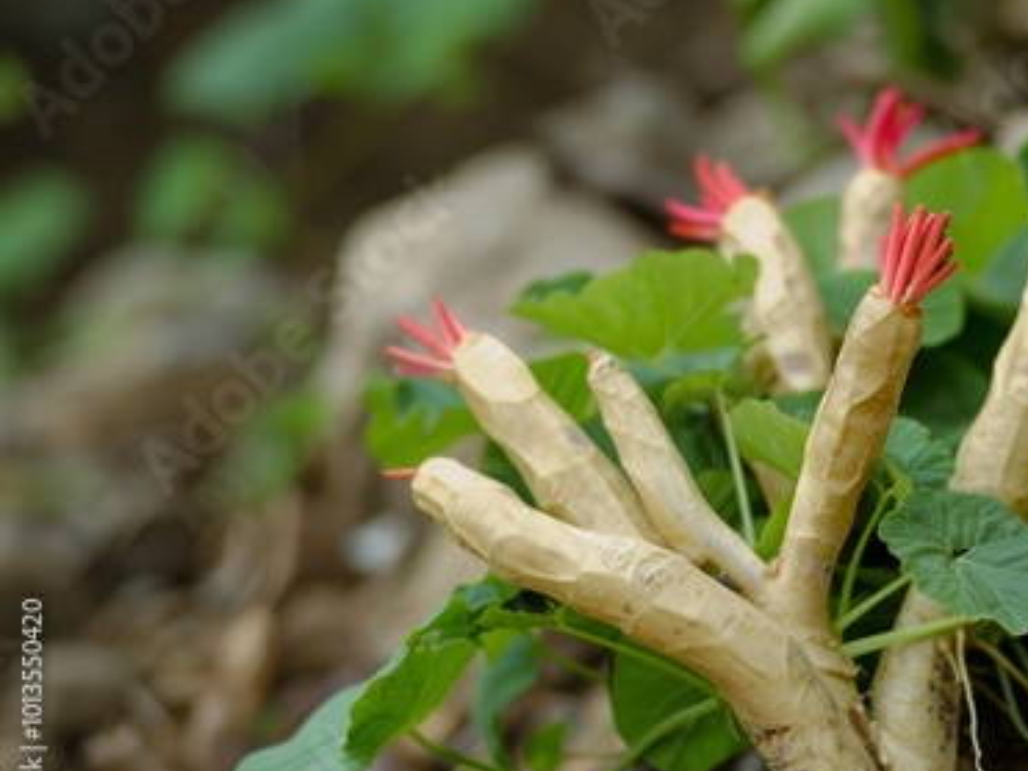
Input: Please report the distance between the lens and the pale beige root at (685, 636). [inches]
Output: 24.6 inches.
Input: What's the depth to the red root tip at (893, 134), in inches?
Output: 30.1 inches.
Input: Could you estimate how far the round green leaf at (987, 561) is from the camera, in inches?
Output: 24.7 inches.
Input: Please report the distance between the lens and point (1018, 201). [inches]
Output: 31.5 inches.
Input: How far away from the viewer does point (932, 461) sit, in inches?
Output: 25.8 inches.
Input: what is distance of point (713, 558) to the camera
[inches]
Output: 25.7 inches.
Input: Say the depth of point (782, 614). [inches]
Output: 25.4 inches.
